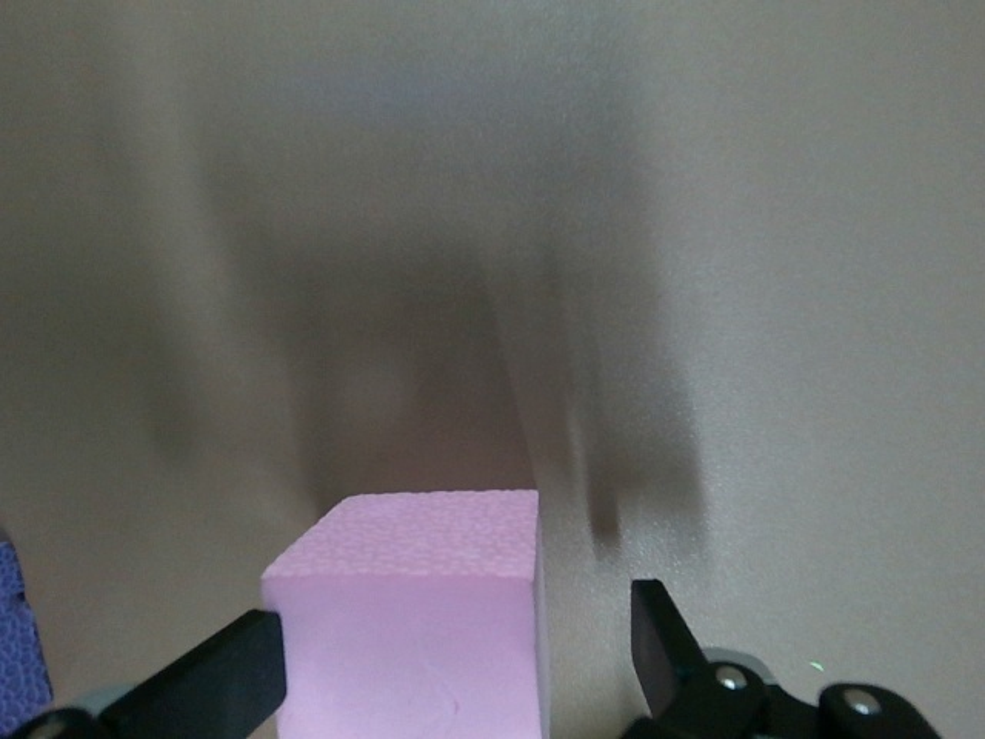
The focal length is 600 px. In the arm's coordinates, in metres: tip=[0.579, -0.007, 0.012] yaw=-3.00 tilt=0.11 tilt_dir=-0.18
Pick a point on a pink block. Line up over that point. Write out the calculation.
Pink block: at (405, 599)
Going straight down, the gripper lands at: (456, 588)
Error right in the image ~ -0.004 m
Error up in the image ~ 0.017 m
Image right, in the arm's axes = (cos(yaw), sin(yaw)) = (cos(-3.00), sin(-3.00)) = (-0.990, -0.141)
Image up, in the arm's axes = (-sin(yaw), cos(yaw)) = (0.141, -0.990)
Move = error right * image right + error up * image up = -0.004 * (-0.990, -0.141) + 0.017 * (0.141, -0.990) = (0.006, -0.016) m
Target = tip + move = (0.579, -0.007) + (0.006, -0.016) = (0.585, -0.023) m
Length of the move = sqrt(0.006**2 + (-0.016)**2) = 0.017 m
Lined up before the move (within 0.02 m)? 0.017 < 0.02, so yes
